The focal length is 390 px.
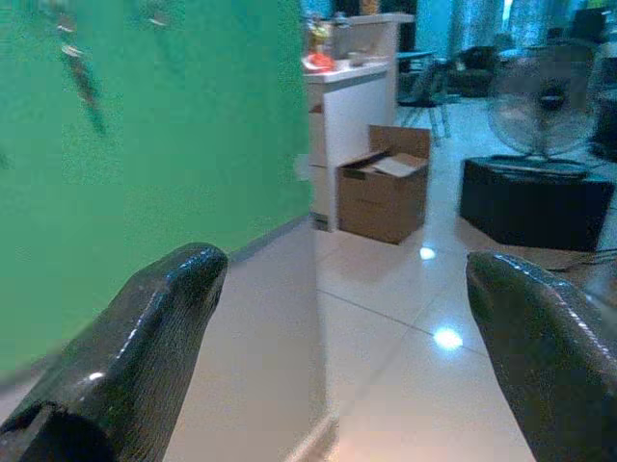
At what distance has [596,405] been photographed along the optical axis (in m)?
0.060

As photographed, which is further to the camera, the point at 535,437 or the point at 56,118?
the point at 56,118

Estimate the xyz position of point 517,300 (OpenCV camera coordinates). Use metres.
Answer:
(0.042, 0.013, 0.080)

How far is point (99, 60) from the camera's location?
343mm

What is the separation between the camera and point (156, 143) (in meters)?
0.403

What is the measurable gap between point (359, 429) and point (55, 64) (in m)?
0.907

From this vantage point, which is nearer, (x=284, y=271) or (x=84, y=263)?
(x=84, y=263)

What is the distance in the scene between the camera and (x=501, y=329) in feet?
0.276

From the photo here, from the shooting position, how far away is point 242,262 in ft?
1.807

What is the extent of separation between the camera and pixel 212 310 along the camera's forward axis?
0.098m

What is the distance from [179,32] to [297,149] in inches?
8.87

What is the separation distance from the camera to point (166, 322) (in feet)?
0.231

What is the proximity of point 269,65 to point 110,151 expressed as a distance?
22.2 centimetres

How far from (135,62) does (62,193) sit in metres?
0.139

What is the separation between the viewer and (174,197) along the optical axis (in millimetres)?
436

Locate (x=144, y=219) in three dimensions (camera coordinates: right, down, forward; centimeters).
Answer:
(-17.8, -1.6, 41.6)

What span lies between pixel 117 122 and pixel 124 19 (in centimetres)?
9.1

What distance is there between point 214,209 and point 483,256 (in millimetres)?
421

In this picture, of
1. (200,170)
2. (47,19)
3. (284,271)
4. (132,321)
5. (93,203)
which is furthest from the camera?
(284,271)

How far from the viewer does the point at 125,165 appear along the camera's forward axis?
385 mm

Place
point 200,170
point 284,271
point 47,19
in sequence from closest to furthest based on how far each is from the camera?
point 47,19
point 200,170
point 284,271

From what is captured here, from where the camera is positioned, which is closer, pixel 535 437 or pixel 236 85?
pixel 535 437

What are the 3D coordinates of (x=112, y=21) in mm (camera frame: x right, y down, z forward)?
(-176, -188, 342)
